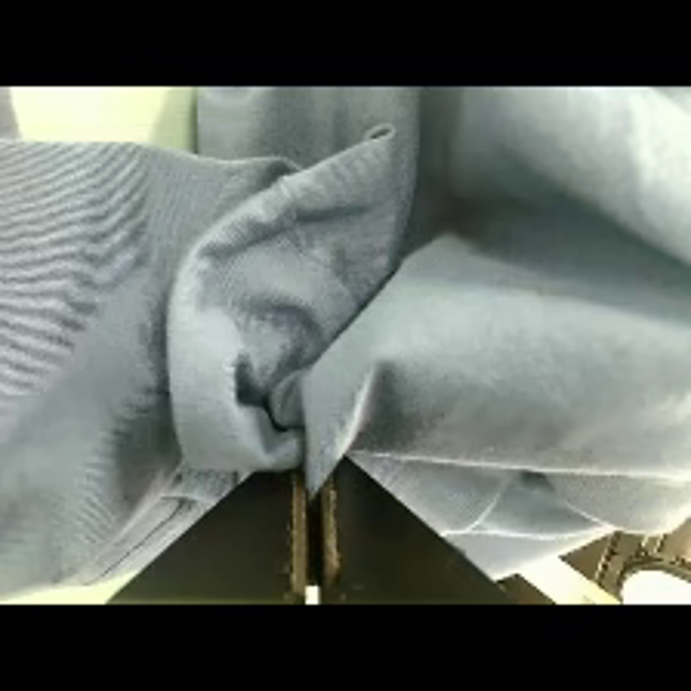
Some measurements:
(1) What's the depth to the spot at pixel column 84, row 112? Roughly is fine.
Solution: Approximately 15 centimetres
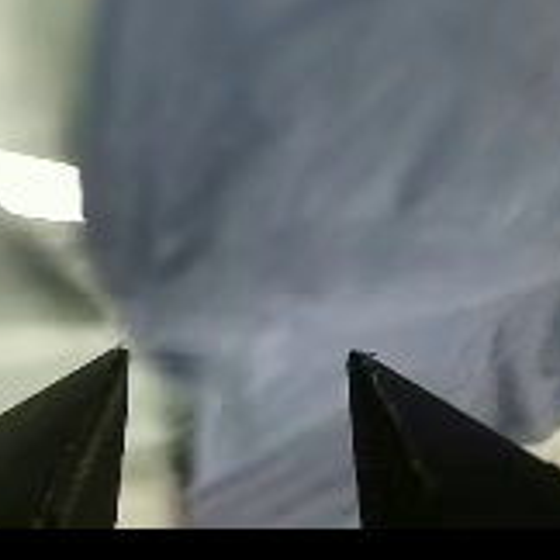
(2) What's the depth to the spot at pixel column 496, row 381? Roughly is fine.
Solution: Approximately 34 centimetres
